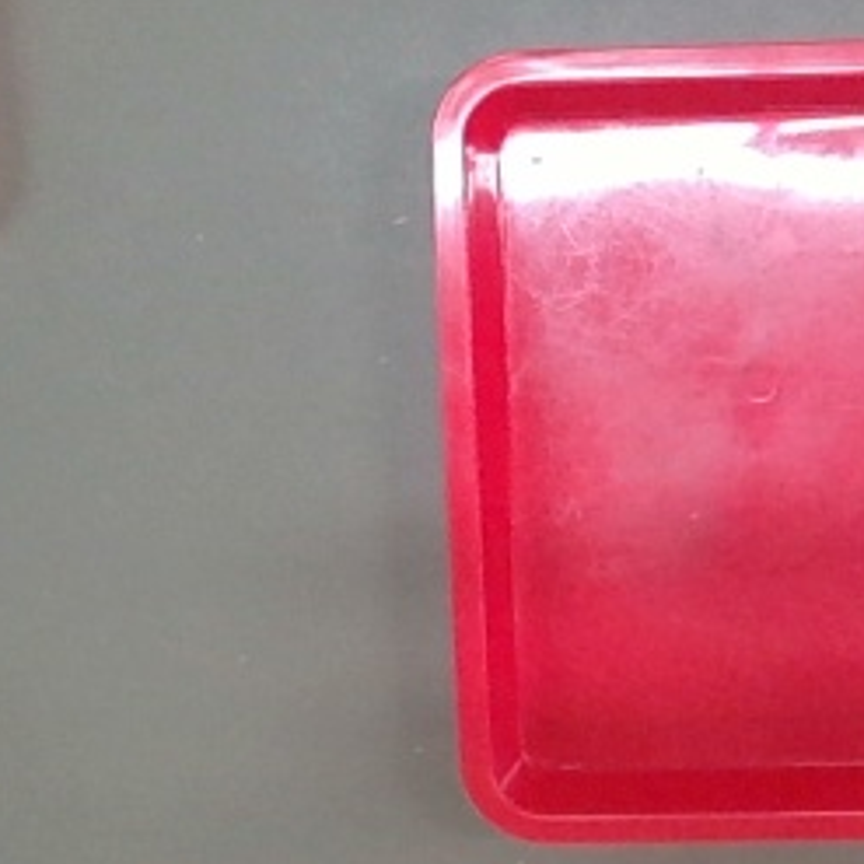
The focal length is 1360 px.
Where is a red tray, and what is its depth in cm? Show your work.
Position in the image: (764, 442)
Edge pixels: (759, 45), (770, 836)
Size in the image = √((770 - 759)² + (836 - 45)²) = 791 px
Physical size ≈ 32.8 cm
Depth = focal length × physical size / size in the image = 1360 × 32.8 / 791 = 56.4 cm
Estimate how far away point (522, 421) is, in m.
0.590
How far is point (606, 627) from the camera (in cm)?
60.2
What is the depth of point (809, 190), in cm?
57.0
